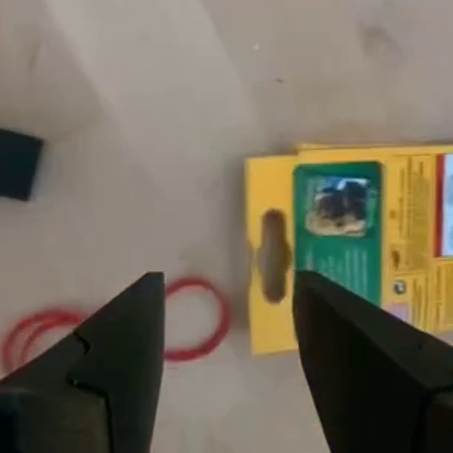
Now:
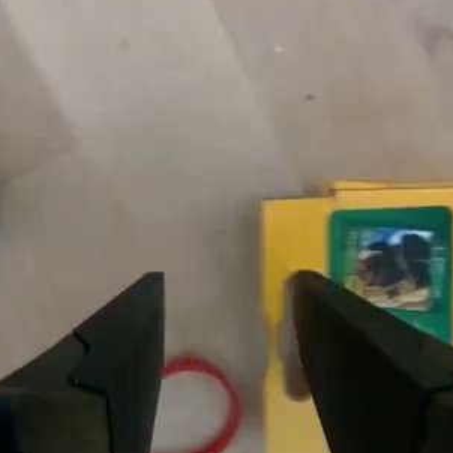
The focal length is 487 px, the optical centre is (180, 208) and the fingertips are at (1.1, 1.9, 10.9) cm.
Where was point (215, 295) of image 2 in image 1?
[211, 231]
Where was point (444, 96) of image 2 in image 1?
[377, 79]
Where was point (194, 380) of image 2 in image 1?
[193, 294]
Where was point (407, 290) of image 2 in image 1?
[349, 221]
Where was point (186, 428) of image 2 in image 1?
[189, 329]
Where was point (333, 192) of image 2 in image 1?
[297, 152]
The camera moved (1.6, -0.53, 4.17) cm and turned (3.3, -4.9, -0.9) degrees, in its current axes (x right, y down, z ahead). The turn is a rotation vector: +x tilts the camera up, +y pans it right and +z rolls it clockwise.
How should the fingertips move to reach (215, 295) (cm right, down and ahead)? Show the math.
Match in image 1: (211, 231)
Lens distortion: small
With the camera's turn undone = (211, 231) rotated by (-3.3, 4.9, 0.9) degrees = (253, 260)
Shift in x = 253 - 215 = 38 px
Pixels from centre = 253 - 180 = 73 px
Depth = (focal length * move right - pixels from centre * move ahead) / shift = (487 * 1.6 - 73 * 4.17) / 38 = (779.2 - 304.41) / 38 = 474.79 / 38 = 12.5 cm
Right of the camera = (x - centre x) * depth / focal length = (215 - 180) * 12.5 / 487 = 0.9 cm
Down from the camera = (y - centre y) * depth / focal length = (295 - 208) * 12.5 / 487 = 2.2 cm
Offset = (right, down, depth) - fingertips = (0.9, 2.2, 12.5) - (1.1, 1.9, 10.9) = (-0.2, 0.3, 1.6) cm
Is that point where the fingertips would close? maybe
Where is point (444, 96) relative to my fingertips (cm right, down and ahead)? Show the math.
Match in image 1: (377, 79)
Lens distortion: small
With the camera's turn undone = (377, 79) rotated by (-3.3, 4.9, 0.9) degrees = (426, 108)
Shift in x = 426 - 444 = -18 px
Pixels from centre = 426 - 180 = 246 px
Depth = (focal length * move right - pixels from centre * move ahead) / shift = (487 * 1.6 - 246 * 4.17) / (-18) = (779.2 - 1025.82) / (-18) = -246.62 / (-18) = 13.7 cm
Right of the camera = (x - centre x) * depth / focal length = (444 - 180) * 13.7 / 487 = 7.4 cm
Down from the camera = (y - centre y) * depth / focal length = (96 - 208) * 13.7 / 487 = -3.2 cm
Offset = (right, down, depth) - fingertips = (7.4, -3.2, 13.7) - (1.1, 1.9, 10.9) = (6.3, -5.1, 2.8) cm
Is that point where the fingertips would close? no
